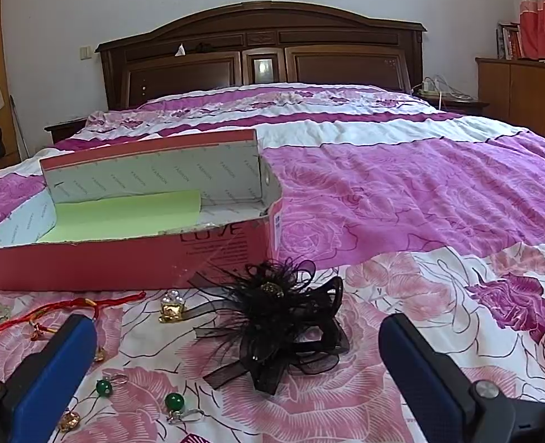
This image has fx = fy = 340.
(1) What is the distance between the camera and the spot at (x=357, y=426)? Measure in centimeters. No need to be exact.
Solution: about 13 centimeters
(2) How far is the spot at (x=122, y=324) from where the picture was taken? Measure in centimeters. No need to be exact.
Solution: about 21 centimeters
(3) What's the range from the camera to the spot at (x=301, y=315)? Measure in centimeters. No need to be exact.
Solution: about 17 centimeters
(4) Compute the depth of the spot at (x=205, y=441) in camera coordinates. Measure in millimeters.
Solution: about 127 millimeters
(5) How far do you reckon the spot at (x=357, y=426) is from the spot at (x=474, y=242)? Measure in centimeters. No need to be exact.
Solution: about 23 centimeters
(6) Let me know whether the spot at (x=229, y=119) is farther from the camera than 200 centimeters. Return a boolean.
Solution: false
